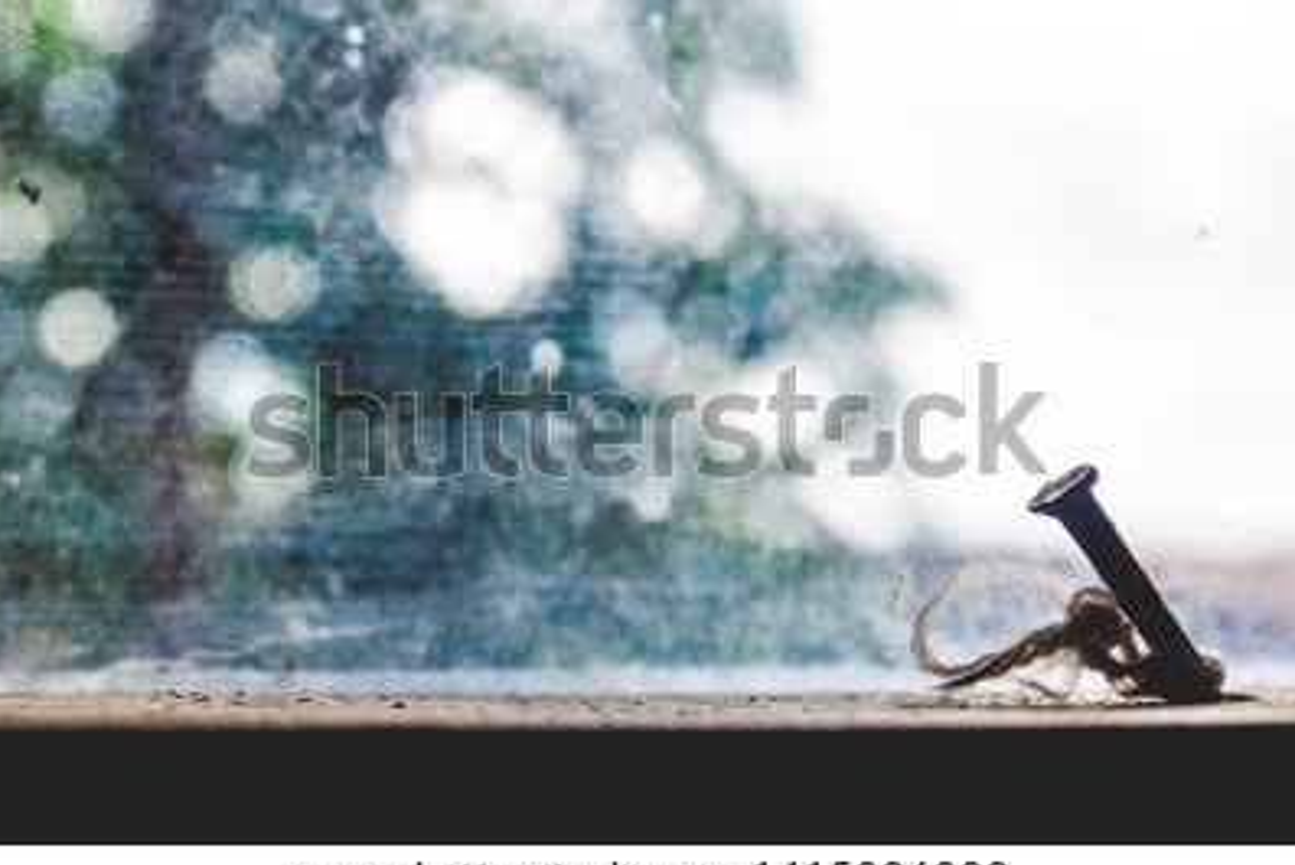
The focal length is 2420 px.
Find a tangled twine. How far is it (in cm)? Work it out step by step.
Position in the image: (1051, 641)
Edge pixels: (898, 602), (1221, 667)
Size in pixels = √((1221 − 898)² + (667 − 602)²) = 329 px
Physical size ≈ 7.1 cm
Distance from the camera = focal length × physical size / size in pixels = 2420 × 7.1 / 329 = 52.2 cm
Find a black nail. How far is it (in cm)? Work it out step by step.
Position in the image: (1130, 585)
Edge pixels: (1058, 478), (1205, 700)
Size in pixels = √((1205 − 1058)² + (700 − 478)²) = 266 px
Physical size ≈ 5.7 cm
Distance from the camera = focal length × physical size / size in pixels = 2420 × 5.7 / 266 = 51.9 cm
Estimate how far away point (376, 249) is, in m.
0.57
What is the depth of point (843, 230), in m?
0.58
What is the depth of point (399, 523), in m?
0.57
